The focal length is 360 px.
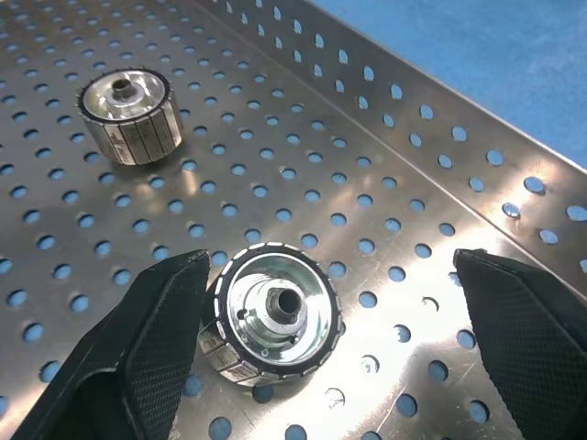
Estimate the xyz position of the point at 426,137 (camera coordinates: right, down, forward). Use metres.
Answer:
(0.061, -0.036, 0.160)

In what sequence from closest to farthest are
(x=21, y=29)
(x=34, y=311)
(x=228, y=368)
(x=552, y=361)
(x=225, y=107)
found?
(x=552, y=361), (x=228, y=368), (x=34, y=311), (x=225, y=107), (x=21, y=29)

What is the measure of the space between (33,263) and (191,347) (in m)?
0.094

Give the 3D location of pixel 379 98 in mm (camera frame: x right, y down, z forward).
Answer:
(42, -57, 172)

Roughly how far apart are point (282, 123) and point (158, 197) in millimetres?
70

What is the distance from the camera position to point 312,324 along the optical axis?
11.5 centimetres

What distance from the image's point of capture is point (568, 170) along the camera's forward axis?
0.128m

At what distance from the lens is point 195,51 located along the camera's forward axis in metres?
0.215

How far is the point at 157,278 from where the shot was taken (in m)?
0.077

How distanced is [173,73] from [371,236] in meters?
0.145

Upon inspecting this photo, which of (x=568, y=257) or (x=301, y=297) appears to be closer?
(x=301, y=297)

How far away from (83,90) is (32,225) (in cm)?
6.0

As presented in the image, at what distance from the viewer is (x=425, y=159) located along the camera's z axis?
0.533 feet

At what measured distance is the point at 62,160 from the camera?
0.169 meters

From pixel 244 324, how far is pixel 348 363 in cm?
3.9

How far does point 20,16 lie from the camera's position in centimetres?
23.9

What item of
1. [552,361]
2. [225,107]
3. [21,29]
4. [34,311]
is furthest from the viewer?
[21,29]

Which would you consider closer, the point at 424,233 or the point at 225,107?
the point at 424,233

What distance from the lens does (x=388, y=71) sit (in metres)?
0.165

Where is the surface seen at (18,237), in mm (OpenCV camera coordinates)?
(-109, 7, 145)

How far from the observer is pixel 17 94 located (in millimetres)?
195

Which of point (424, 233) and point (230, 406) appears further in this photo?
point (424, 233)

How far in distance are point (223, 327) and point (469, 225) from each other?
106 millimetres
